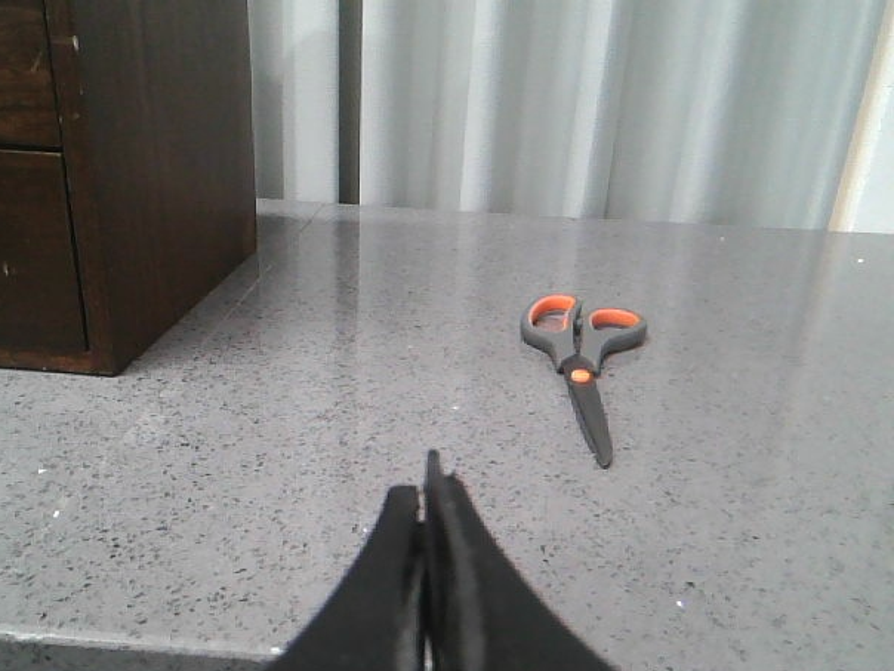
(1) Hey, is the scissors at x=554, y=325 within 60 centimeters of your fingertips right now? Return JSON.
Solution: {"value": true}
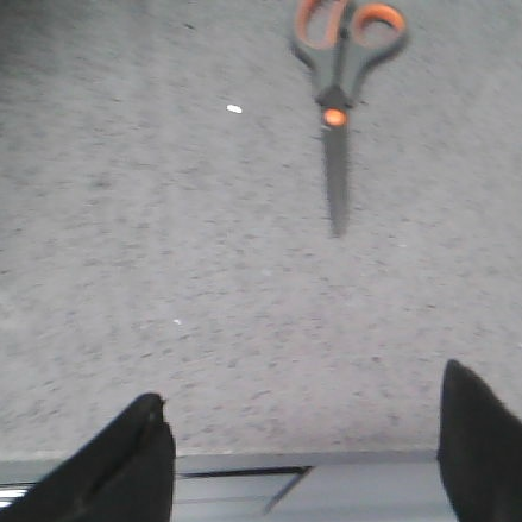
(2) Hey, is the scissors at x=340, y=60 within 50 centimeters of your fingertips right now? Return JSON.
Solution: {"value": true}
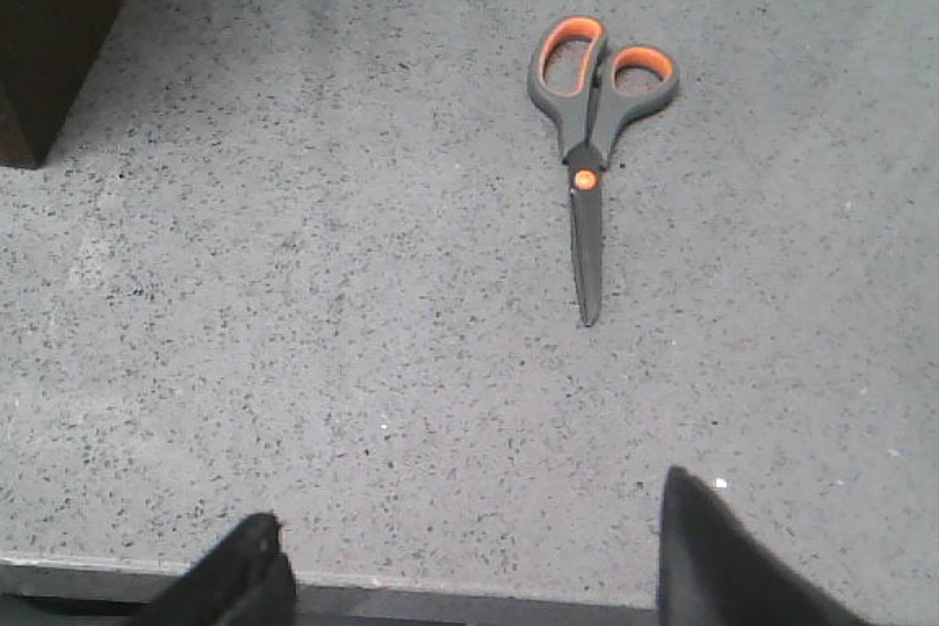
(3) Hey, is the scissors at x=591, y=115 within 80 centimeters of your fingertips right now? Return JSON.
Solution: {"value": true}
